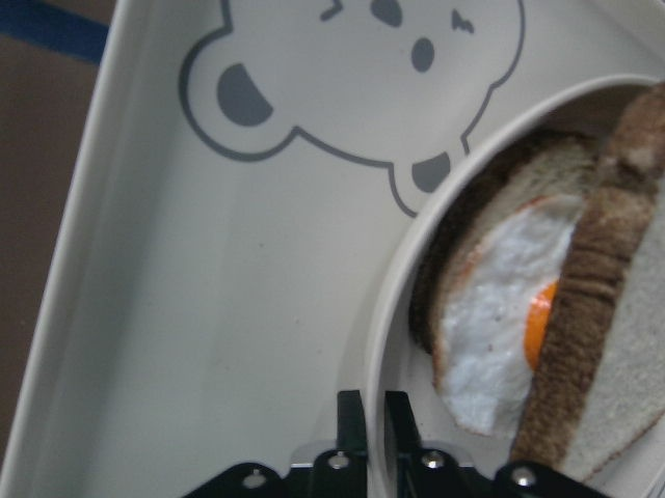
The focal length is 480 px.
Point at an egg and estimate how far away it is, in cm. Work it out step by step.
Position in the image: (495, 313)
Edges: (463, 426), (528, 202)
Apparent span = √((528 - 463)² + (426 - 202)²) = 233 px
Real span ≈ 8.4 cm
Distance = focal length · real span / apparent span = 480 · 8.4 / 233 = 17.3 cm
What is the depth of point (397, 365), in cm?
17.3
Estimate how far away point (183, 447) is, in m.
0.151
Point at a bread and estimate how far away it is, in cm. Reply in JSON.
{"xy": [596, 394], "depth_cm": 15.1}
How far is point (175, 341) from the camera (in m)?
0.143
